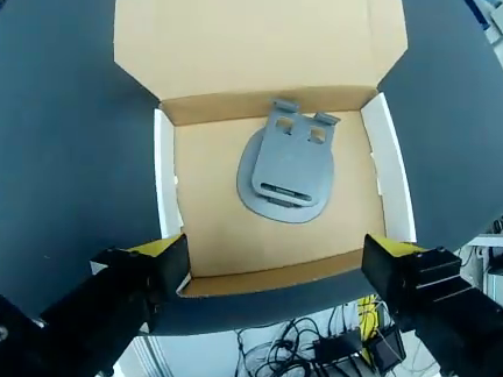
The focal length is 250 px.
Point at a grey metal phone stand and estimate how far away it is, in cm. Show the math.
Pixel: (288, 171)
Endpoints: (271, 219), (306, 115)
Apparent span = √((306 - 271)² + (219 - 115)²) = 110 px
Actual span ≈ 9.7 cm
Depth = focal length · actual span / apparent span = 250 · 9.7 / 110 = 22.0 cm
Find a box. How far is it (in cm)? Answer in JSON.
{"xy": [206, 214], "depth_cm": 20.3}
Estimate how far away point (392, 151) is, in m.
0.21
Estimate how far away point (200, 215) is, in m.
0.20
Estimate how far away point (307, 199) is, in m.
0.21
